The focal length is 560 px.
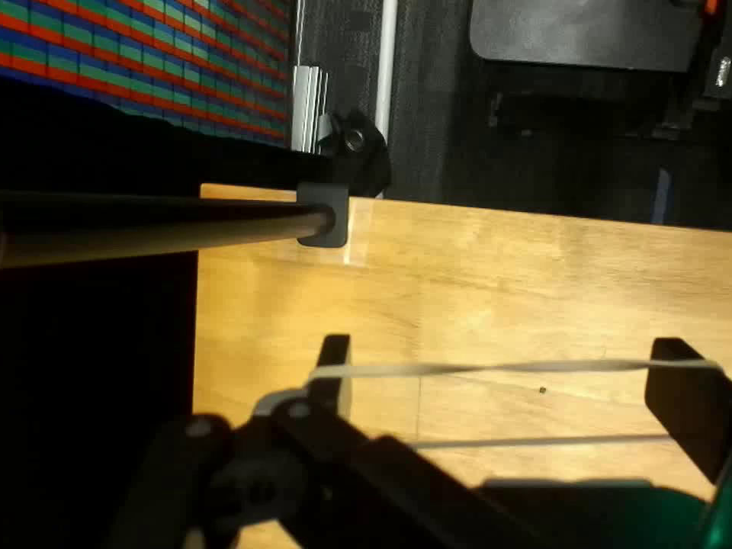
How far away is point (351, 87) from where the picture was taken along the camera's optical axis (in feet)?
4.057

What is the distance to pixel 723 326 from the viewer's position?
40.8cm

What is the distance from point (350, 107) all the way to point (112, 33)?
22.24 inches

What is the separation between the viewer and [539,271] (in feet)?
1.457

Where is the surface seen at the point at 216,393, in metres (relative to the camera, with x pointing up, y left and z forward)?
(-0.116, 0.145, 0.553)

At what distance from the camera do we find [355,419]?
0.511 metres

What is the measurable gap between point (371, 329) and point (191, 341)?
188 mm

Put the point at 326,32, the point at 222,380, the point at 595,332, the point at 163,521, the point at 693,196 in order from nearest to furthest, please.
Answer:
the point at 163,521 → the point at 595,332 → the point at 222,380 → the point at 693,196 → the point at 326,32

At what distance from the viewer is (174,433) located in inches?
4.22

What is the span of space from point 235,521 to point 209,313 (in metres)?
0.447

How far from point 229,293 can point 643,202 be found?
0.881m

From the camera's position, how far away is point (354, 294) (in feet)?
1.623

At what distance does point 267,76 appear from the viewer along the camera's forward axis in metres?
1.140

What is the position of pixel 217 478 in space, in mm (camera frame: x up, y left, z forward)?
(-37, 27, 103)

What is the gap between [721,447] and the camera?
0.121 meters

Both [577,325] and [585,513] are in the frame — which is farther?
[577,325]

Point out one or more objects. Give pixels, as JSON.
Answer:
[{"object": "black pole", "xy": [157, 229]}, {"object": "pale elastic", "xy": [553, 367]}]

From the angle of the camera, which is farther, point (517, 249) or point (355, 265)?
point (355, 265)
